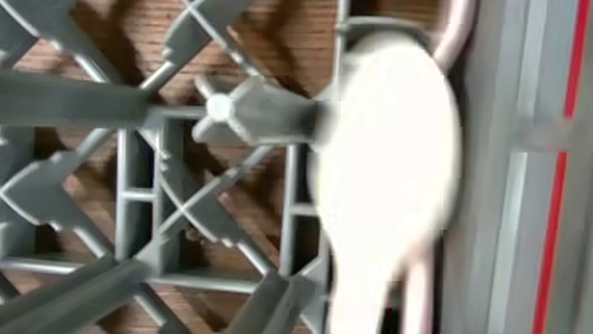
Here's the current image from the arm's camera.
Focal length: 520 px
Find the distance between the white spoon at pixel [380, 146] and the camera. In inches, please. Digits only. 5.3
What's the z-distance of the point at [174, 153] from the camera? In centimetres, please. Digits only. 16.2
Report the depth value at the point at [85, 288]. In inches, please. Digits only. 5.5
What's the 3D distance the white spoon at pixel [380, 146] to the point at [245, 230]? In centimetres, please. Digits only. 5.7
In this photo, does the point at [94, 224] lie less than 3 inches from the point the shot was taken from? No
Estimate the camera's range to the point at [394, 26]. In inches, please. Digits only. 5.7
